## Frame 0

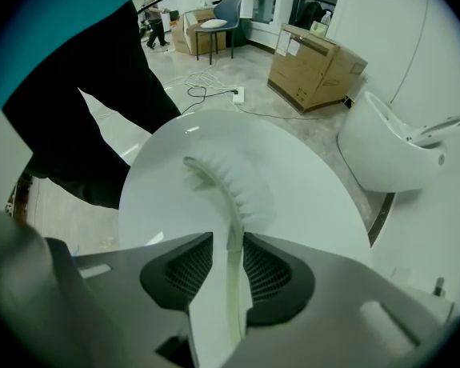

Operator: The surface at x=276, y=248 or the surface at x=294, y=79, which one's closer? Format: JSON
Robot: {"estimate": "surface at x=276, y=248"}
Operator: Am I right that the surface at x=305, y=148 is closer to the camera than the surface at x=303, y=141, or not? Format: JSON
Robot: {"estimate": true}
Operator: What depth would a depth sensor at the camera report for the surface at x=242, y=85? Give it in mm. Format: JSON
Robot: {"estimate_mm": 825}
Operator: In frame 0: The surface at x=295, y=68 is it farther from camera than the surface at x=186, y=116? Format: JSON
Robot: {"estimate": true}
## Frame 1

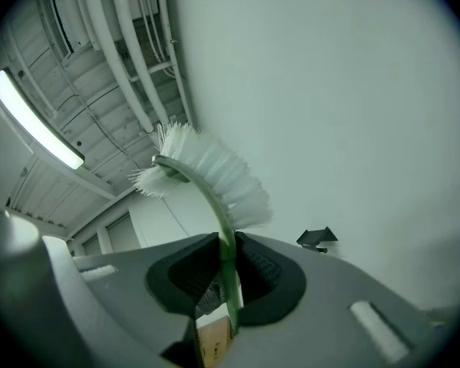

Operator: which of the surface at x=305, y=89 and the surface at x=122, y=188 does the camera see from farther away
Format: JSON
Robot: {"estimate": "surface at x=122, y=188"}
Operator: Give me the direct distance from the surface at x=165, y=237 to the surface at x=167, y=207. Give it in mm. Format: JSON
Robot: {"estimate_mm": 445}
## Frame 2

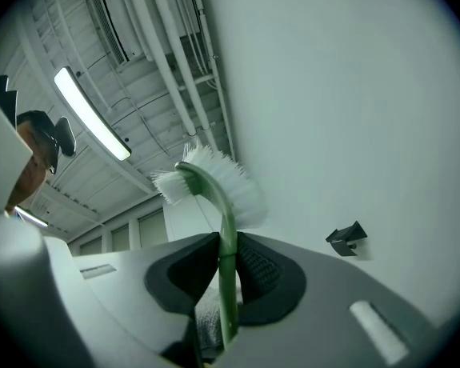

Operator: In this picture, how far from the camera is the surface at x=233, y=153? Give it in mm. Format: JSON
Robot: {"estimate_mm": 1818}
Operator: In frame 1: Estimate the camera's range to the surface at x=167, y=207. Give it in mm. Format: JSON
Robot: {"estimate_mm": 1707}
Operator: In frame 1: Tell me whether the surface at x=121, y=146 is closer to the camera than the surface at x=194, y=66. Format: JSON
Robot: {"estimate": false}
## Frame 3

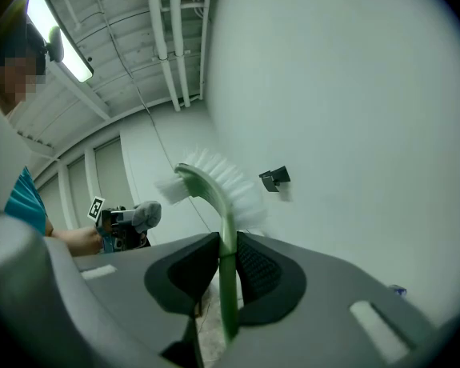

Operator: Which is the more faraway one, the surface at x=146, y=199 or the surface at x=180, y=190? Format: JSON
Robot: {"estimate": "surface at x=146, y=199"}
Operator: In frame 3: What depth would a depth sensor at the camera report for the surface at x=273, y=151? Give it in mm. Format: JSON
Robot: {"estimate_mm": 717}
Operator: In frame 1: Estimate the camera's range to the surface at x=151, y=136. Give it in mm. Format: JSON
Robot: {"estimate_mm": 1060}
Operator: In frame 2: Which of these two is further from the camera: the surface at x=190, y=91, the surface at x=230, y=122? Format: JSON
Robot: {"estimate": "surface at x=230, y=122"}
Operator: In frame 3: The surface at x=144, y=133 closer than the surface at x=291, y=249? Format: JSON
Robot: {"estimate": false}
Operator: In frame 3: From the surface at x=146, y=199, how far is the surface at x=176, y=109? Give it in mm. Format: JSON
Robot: {"estimate_mm": 1491}
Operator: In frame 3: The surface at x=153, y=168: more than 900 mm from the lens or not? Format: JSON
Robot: {"estimate": true}
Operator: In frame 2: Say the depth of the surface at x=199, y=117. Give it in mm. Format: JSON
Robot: {"estimate_mm": 1170}
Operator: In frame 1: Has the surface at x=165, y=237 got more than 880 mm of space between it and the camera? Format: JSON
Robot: {"estimate": true}
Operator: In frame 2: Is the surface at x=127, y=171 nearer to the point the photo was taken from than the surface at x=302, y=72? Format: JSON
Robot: {"estimate": false}
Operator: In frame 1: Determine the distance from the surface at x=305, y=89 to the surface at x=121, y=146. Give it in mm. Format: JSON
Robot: {"estimate_mm": 1918}
